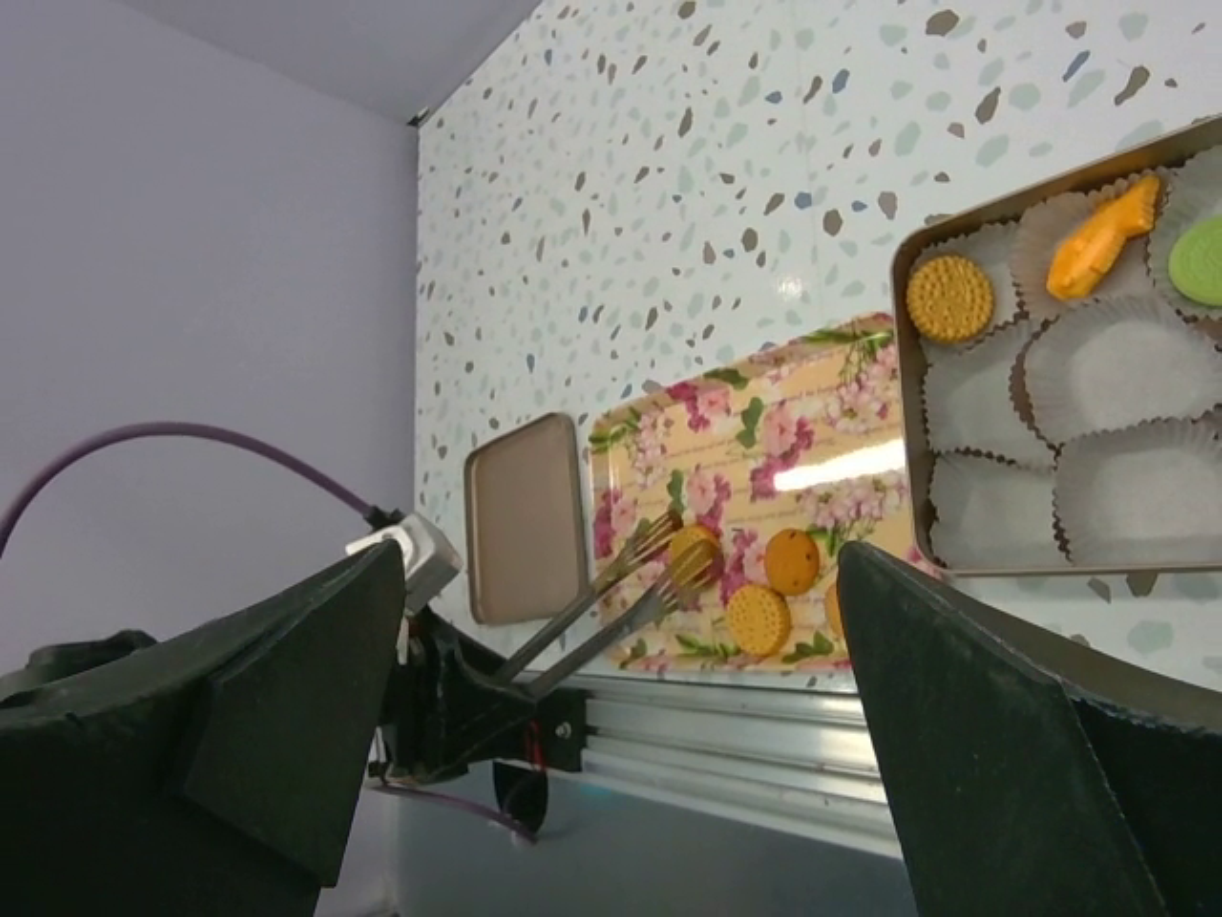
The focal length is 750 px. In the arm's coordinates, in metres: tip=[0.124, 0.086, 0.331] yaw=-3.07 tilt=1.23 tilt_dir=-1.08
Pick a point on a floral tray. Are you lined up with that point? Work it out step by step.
Floral tray: pixel (778, 440)
Going straight down, the gripper lands at: (1130, 577)
Offset right in the picture ≈ -0.201 m
Offset up in the picture ≈ 0.097 m
Picture right, in the arm's axes = (cos(yaw), sin(yaw)) = (cos(-3.07), sin(-3.07)) = (-0.997, -0.072)
Picture up, in the arm's axes = (-sin(yaw), cos(yaw)) = (0.072, -0.997)
Move = offset right * picture right + offset up * picture up = -0.201 * (-0.997, -0.072) + 0.097 * (0.072, -0.997) = (0.207, -0.082) m
Goal = tip + move = (0.124, 0.086) + (0.207, -0.082) = (0.331, 0.004) m
Length of the move = sqrt(0.207^2 + (-0.082)^2) = 0.223 m
Lined up (within 0.02 m)? 0.223 >= 0.02, so no
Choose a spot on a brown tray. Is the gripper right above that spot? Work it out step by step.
Brown tray: pixel (1173, 148)
Going straight down, the gripper lands at: (1130, 577)
Offset right in the picture ≈ 0.045 m
Offset up in the picture ≈ 0.188 m
Picture right, in the arm's axes = (cos(yaw), sin(yaw)) = (cos(-3.07), sin(-3.07)) = (-0.997, -0.072)
Picture up, in the arm's axes = (-sin(yaw), cos(yaw)) = (0.072, -0.997)
Move = offset right * picture right + offset up * picture up = 0.045 * (-0.997, -0.072) + 0.188 * (0.072, -0.997) = (-0.031, -0.191) m
Goal = tip + move = (0.124, 0.086) + (-0.031, -0.191) = (0.093, -0.105) m
Length of the move = sqrt((-0.031)^2 + (-0.191)^2) = 0.193 m
Lined up (within 0.02 m)? 0.193 >= 0.02, so no
